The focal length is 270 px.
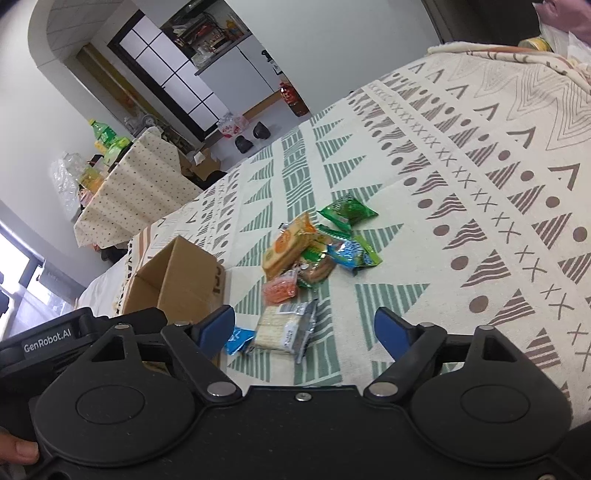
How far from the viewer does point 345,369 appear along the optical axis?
8.95 inches

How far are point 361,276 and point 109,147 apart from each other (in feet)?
3.57

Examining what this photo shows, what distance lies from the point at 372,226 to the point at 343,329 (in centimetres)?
12.6

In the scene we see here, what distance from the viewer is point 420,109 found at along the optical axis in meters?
0.39

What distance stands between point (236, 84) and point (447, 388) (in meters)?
2.86

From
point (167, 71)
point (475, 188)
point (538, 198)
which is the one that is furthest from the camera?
point (167, 71)

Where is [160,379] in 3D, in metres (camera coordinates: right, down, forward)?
(-0.035, 0.033, 0.054)

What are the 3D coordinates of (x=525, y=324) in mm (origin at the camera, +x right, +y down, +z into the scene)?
(163, 60, 146)

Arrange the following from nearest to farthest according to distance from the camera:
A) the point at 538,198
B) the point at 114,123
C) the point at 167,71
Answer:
the point at 538,198, the point at 114,123, the point at 167,71

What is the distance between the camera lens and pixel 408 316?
222 millimetres

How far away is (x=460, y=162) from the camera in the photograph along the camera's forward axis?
0.937 feet

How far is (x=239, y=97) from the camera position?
96.15 inches

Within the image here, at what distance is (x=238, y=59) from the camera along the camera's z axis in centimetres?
212.6

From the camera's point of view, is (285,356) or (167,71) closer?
(285,356)

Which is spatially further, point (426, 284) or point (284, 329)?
point (284, 329)

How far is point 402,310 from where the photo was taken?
0.23m

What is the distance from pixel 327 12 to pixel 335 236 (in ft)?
4.61

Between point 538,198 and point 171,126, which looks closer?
point 538,198

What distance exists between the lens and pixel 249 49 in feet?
6.78

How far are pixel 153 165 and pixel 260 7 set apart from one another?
981 millimetres

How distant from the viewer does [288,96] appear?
173.5 cm

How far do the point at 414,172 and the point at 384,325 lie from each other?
26.7 cm

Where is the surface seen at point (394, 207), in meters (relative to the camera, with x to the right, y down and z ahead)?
(0.107, -0.041, 0.309)
